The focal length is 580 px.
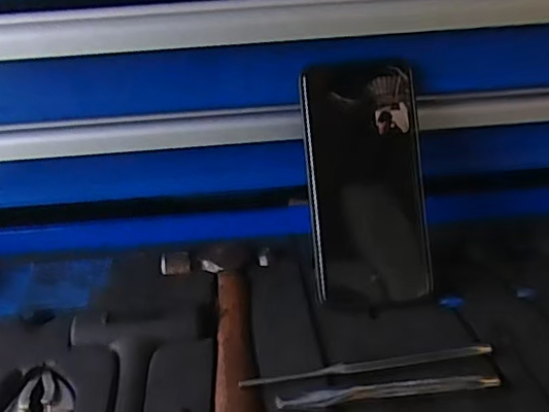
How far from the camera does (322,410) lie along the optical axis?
317 mm

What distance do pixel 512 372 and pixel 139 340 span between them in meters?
0.228

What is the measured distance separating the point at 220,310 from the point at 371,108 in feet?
0.575

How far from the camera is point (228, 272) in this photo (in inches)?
17.41

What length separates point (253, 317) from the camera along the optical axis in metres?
0.396

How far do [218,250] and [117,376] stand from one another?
14.2cm

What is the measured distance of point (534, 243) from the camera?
47.6 centimetres

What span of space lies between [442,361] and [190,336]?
15.7 cm

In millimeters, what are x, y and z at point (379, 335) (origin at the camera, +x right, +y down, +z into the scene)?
(67, 83, 374)

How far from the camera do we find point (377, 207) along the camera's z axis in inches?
15.94

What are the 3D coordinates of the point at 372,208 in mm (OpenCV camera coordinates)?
(67, 2, 404)

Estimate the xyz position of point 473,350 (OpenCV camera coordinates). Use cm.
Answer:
(11.7, 8.6, 35.0)

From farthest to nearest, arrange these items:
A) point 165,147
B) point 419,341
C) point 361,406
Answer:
1. point 165,147
2. point 419,341
3. point 361,406

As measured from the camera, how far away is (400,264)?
0.405 metres

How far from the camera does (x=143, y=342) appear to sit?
373 mm

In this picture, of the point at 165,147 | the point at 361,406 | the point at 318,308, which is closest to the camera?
the point at 361,406

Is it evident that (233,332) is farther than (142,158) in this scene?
No

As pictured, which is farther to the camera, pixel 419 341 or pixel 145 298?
pixel 145 298

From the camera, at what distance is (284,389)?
33.3 centimetres

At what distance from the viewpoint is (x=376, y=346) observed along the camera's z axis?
362mm

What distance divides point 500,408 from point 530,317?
0.088m

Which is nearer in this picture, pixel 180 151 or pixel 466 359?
pixel 466 359

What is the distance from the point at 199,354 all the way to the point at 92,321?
0.080 m
